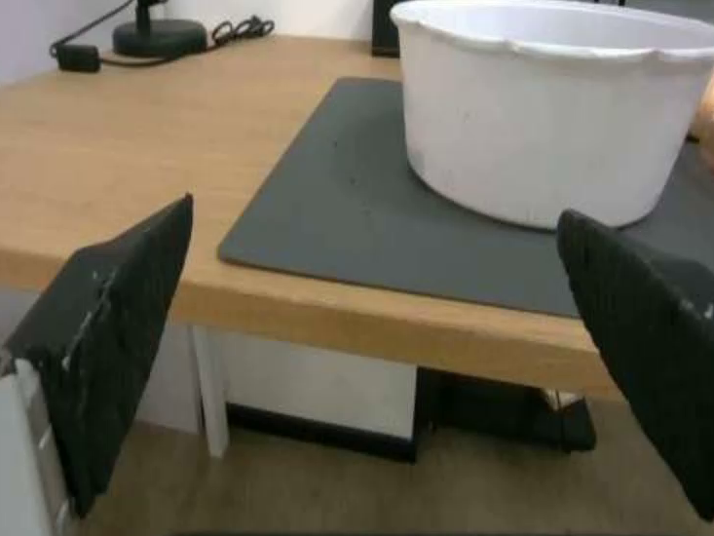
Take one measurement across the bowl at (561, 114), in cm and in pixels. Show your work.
Actual span ≈ 18.2 cm
Endpoints: (404, 102), (689, 125)
Apparent span = √((689 − 404)² + (125 − 102)²) = 286 px
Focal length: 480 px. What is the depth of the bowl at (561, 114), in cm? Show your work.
Depth = focal length × actual span / apparent span = 480 × 18.2 / 286 = 30.5 cm
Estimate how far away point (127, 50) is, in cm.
70.4
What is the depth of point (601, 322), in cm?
10.9
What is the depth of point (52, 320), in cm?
8.3
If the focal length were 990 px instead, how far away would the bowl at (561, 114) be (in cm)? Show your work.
Depth = focal length × actual span / apparent span = 990 × 18.2 / 286 = 63.0 cm
